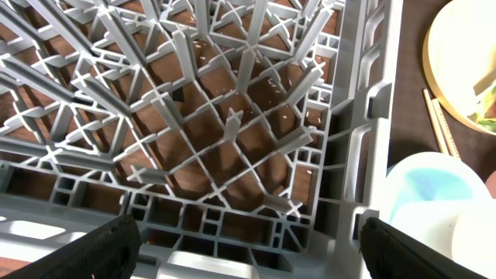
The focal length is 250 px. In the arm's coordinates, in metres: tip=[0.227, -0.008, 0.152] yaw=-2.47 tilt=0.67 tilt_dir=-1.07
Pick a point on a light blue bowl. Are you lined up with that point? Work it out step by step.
Light blue bowl: pixel (431, 177)
Where the gripper would land if it went straight down: (226, 206)
Error right in the image ≈ 0.193 m
Error up in the image ≈ 0.029 m
Image right, in the arm's axes = (cos(yaw), sin(yaw)) = (cos(-2.47), sin(-2.47)) = (-0.783, -0.622)
Image up, in the arm's axes = (-sin(yaw), cos(yaw)) = (0.622, -0.783)
Move = error right · image right + error up · image up = 0.193 · (-0.783, -0.622) + 0.029 · (0.622, -0.783) = (-0.133, -0.143) m
New position = tip + move = (0.227, -0.008) + (-0.133, -0.143) = (0.094, -0.151) m
Distance to move = √((-0.133)² + (-0.143)²) = 0.195 m
Lined up (within 0.02 m)? 0.195 ≥ 0.02, so no
